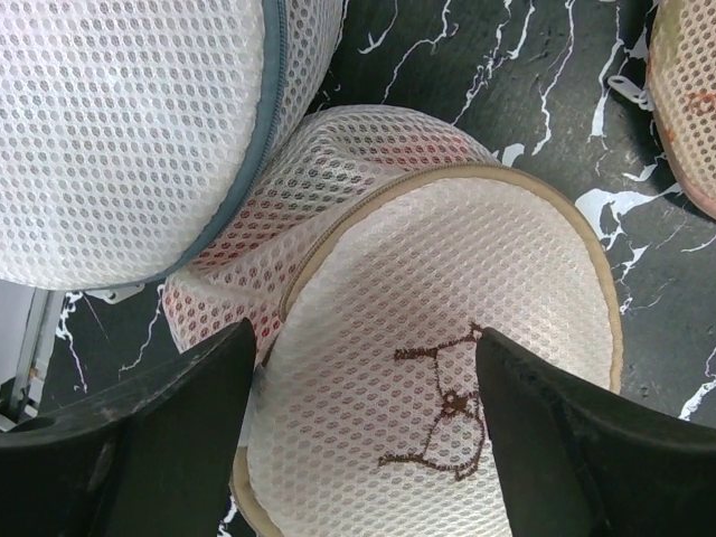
What's the distance from my viewpoint to pixel (109, 60) (millimetres)?
131
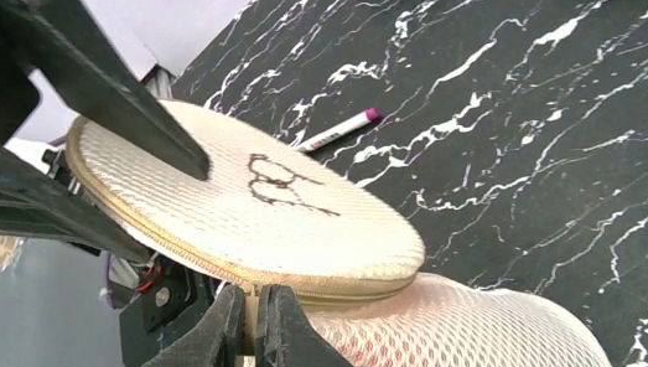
What's the distance from my viewpoint to pixel (545, 94) (millimetres)?
375
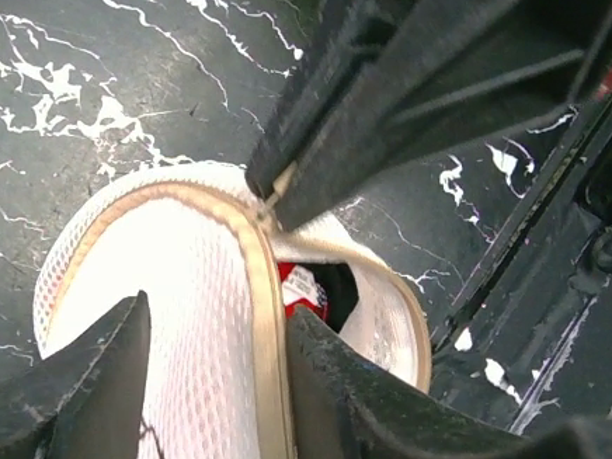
What's the distance from my viewpoint to pixel (212, 281) (millimetres)?
162
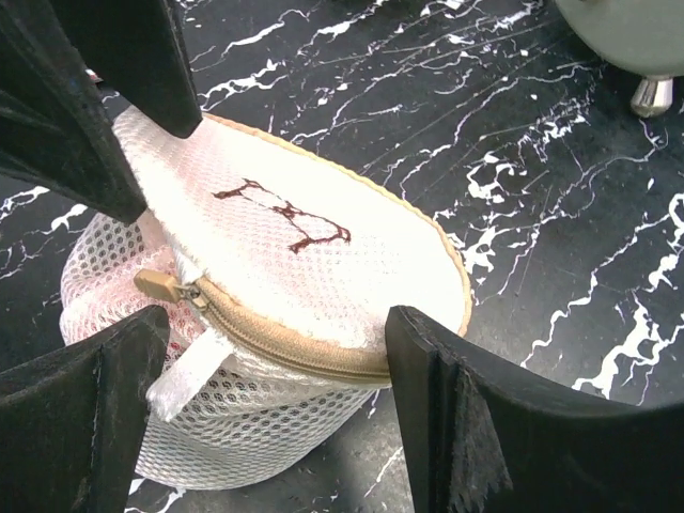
What's the distance from my viewpoint to pixel (622, 83) (millimetres)?
378
